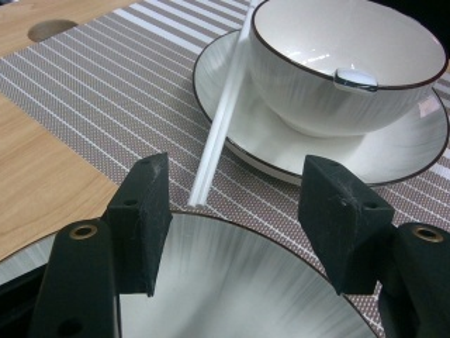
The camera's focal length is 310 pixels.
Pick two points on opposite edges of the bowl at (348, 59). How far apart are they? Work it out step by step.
Actual span ≈ 10.7 cm
Opposite edges: (249, 68), (445, 68)
Span in the image = 445 - 249 = 196 px
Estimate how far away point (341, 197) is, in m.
0.077
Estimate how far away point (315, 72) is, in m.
0.154
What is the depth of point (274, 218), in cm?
18.4
